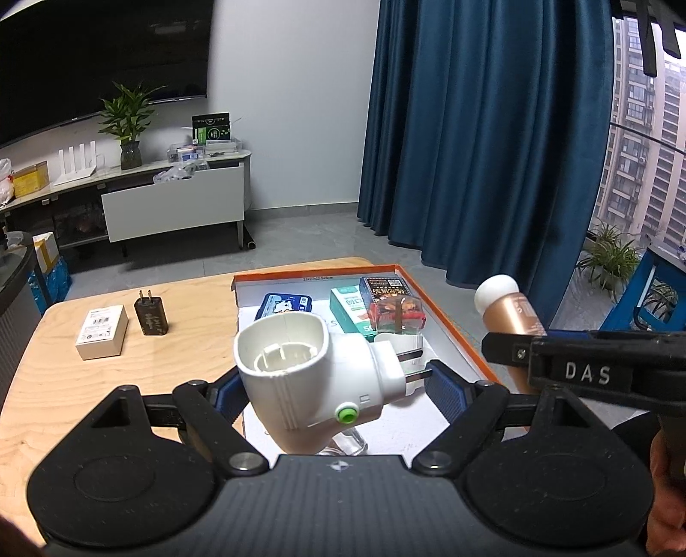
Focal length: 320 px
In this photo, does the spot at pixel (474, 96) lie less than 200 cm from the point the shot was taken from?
Yes

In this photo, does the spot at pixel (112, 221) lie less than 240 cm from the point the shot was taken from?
Yes

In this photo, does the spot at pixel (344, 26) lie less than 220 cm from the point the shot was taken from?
Yes

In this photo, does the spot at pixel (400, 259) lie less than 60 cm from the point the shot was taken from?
No

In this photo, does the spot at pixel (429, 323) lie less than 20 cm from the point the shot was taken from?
No

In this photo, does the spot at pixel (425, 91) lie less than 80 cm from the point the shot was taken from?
No

